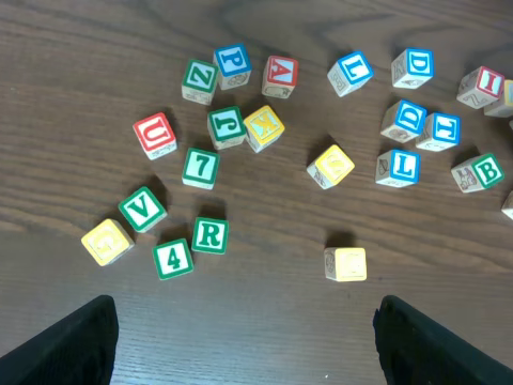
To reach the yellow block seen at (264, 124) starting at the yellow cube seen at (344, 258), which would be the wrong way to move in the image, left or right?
right
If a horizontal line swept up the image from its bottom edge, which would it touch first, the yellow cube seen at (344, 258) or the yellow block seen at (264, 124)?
the yellow cube
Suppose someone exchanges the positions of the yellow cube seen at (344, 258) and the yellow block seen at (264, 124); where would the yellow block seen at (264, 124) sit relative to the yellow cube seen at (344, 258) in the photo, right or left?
right
